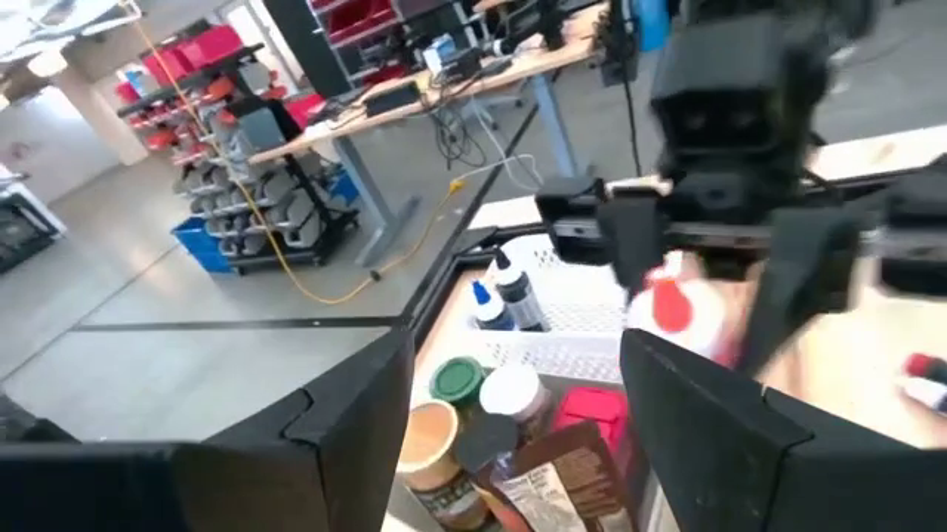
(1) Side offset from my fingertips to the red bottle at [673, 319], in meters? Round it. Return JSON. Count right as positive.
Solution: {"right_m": 0.05}
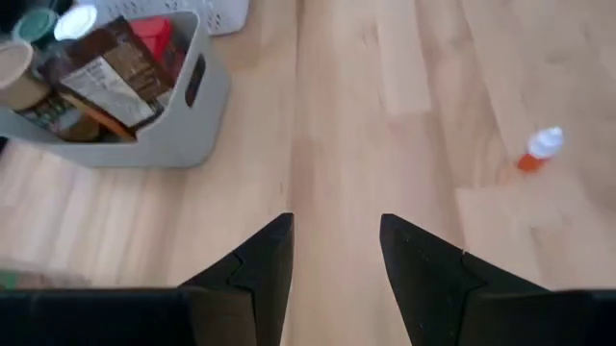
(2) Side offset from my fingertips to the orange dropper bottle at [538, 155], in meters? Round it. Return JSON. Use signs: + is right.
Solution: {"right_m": 0.16}
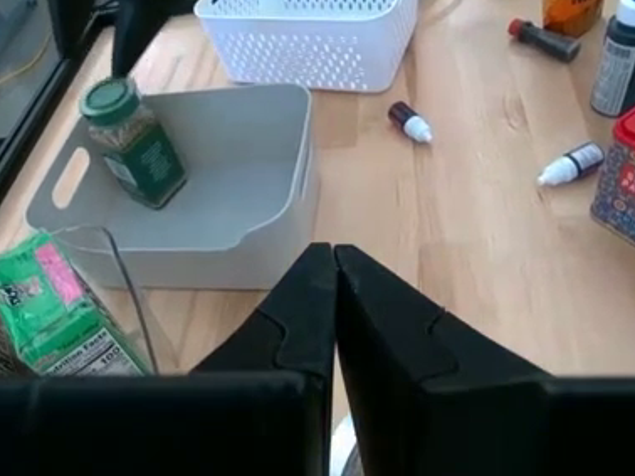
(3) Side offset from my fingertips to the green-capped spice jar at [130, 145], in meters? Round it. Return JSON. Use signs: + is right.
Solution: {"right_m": -0.13}
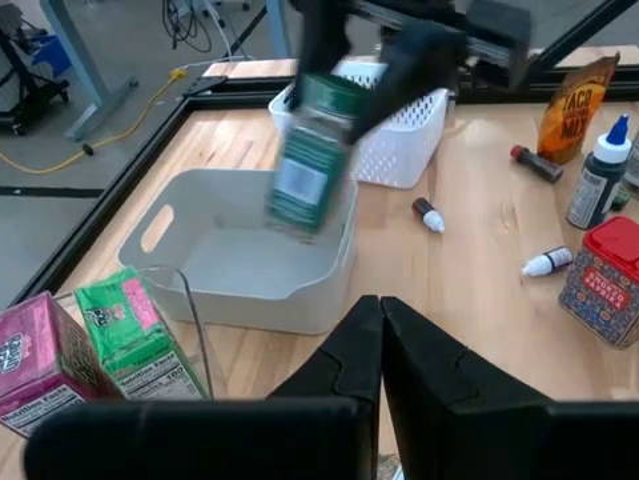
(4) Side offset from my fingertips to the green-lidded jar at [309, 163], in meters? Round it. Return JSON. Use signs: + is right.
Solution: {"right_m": -0.03}
